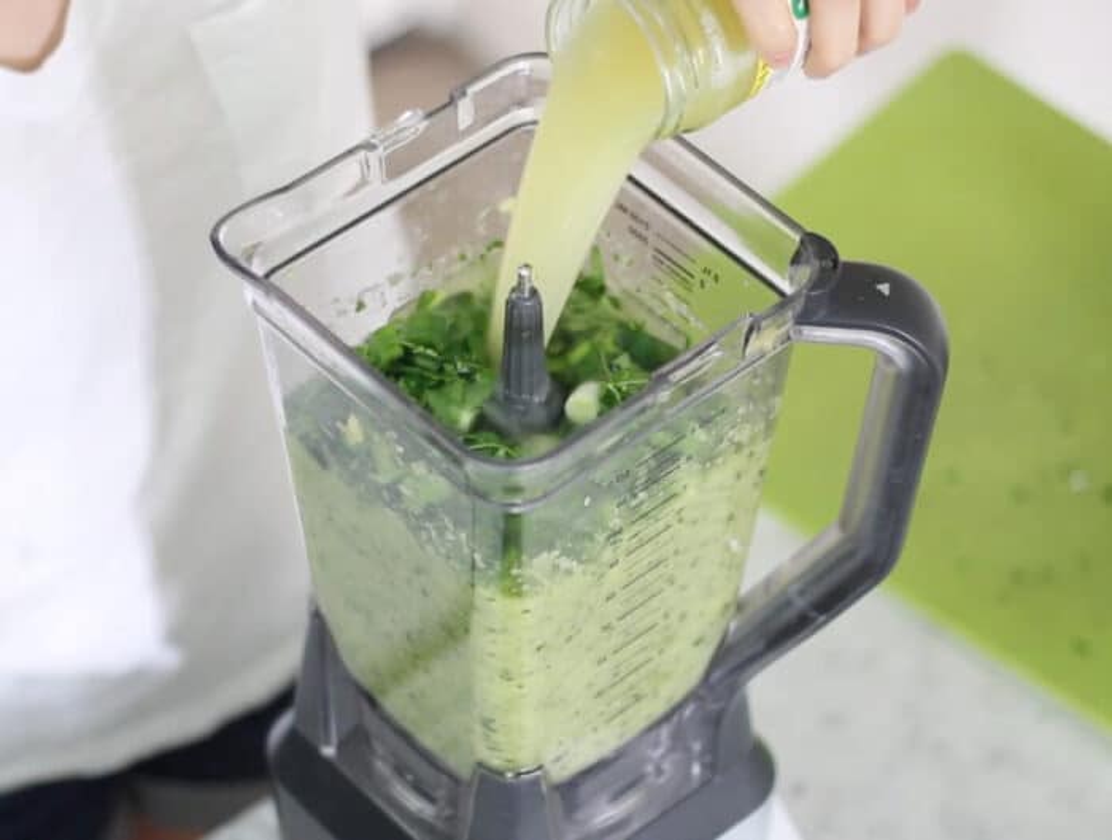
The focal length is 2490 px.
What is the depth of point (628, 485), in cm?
84.0
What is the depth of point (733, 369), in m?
0.836
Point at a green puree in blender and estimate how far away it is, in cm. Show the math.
Position in the image: (544, 572)
Endpoints: (286, 400), (710, 653)
Size in pixels = sqrt((710 - 286)^2 + (653 - 400)^2) = 494 px
True size ≈ 17.4 cm
Depth = focal length * true size / size in pixels = 2490 * 17.4 / 494 = 87.7 cm
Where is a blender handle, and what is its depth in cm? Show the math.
Position in the image: (874, 459)
Endpoints: (747, 678), (903, 275)
Size in pixels = sqrt((903 - 747)^2 + (678 - 275)^2) = 432 px
True size ≈ 15.8 cm
Depth = focal length * true size / size in pixels = 2490 * 15.8 / 432 = 91.1 cm
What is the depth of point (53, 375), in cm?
109.4
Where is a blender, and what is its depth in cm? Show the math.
Position in the image: (575, 539)
Endpoints: (525, 837), (544, 62)
Size in pixels = sqrt((544 - 525)^2 + (837 - 62)^2) = 775 px
True size ≈ 27.9 cm
Depth = focal length * true size / size in pixels = 2490 * 27.9 / 775 = 89.6 cm
